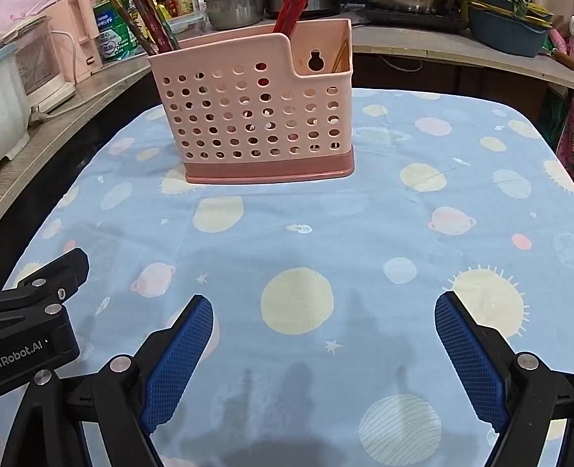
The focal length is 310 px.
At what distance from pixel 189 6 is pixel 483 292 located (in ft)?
3.894

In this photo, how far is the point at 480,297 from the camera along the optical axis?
7.63 inches

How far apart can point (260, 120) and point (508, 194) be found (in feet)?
0.841

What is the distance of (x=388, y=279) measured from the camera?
220 mm

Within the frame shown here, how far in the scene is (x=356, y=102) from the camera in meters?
0.416

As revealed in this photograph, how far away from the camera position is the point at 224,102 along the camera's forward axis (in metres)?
0.260

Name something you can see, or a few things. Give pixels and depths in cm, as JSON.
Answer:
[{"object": "pink perforated utensil holder", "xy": [256, 114], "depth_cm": 26.4}]

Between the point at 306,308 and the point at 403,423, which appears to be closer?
the point at 403,423

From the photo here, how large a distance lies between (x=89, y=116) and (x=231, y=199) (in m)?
0.351

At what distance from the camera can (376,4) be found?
66.3cm

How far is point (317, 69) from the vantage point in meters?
0.284

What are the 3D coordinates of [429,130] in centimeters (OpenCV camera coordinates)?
(17.7, -12.9, 34.6)

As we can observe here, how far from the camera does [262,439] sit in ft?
0.524

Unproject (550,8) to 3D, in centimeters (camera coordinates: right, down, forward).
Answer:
(87.2, -76.7, 54.8)

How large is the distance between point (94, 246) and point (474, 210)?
38.4cm

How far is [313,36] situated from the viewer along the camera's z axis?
0.257 m

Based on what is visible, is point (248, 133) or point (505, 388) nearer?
point (505, 388)

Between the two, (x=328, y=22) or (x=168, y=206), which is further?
(x=168, y=206)
